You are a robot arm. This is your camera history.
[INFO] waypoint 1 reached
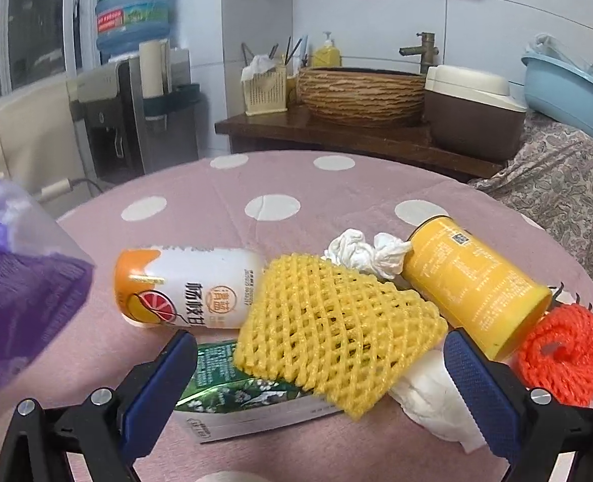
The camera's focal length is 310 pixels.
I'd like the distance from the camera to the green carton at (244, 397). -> In this image, the depth of the green carton at (244, 397) is roughly 13.7 centimetres.
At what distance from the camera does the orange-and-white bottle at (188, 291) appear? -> The camera is separated from the orange-and-white bottle at (188, 291) by 19.8 centimetres.
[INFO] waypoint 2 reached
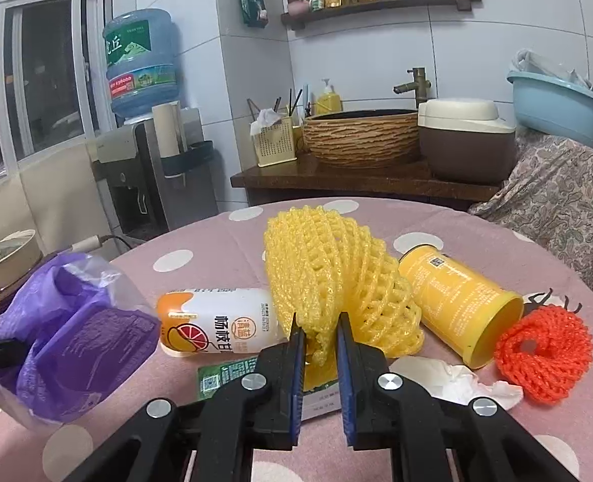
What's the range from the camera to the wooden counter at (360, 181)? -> Seen from the camera, the wooden counter at (360, 181) lies at a depth of 74.5 centimetres.
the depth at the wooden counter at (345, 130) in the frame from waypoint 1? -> The range from the camera to the wooden counter at (345, 130) in the frame from waypoint 1 is 71.2 centimetres.
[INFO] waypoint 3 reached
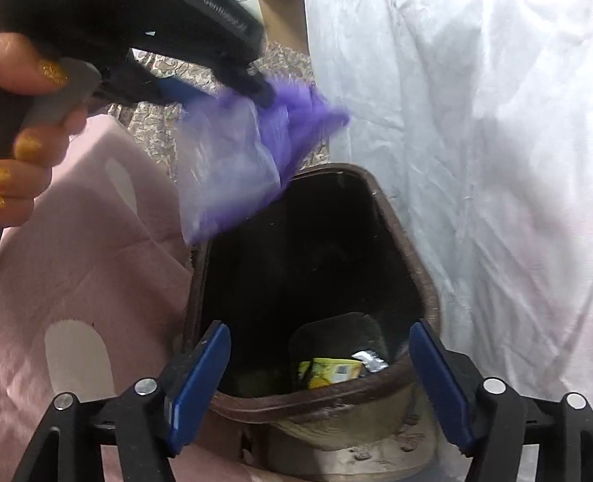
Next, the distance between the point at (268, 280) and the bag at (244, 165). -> The Euclidean distance from the point at (268, 280) to the bag at (244, 165) measures 31.6 centimetres.
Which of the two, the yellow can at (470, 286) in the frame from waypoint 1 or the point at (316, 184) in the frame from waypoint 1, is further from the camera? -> Of the yellow can at (470, 286) in the frame from waypoint 1 and the point at (316, 184) in the frame from waypoint 1, the one with the larger depth is the point at (316, 184) in the frame from waypoint 1.
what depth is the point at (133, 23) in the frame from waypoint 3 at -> The point at (133, 23) in the frame from waypoint 3 has a depth from the camera of 8.7 centimetres.
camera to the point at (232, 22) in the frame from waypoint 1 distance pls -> The distance between the camera and the point at (232, 22) in the frame from waypoint 1 comes out to 77.2 centimetres.
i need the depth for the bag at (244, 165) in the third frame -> The distance between the lens and the bag at (244, 165) in the third frame is 17.7 centimetres.
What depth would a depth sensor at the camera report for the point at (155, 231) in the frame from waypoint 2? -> The range from the camera to the point at (155, 231) in the frame from waypoint 2 is 99.2 centimetres.
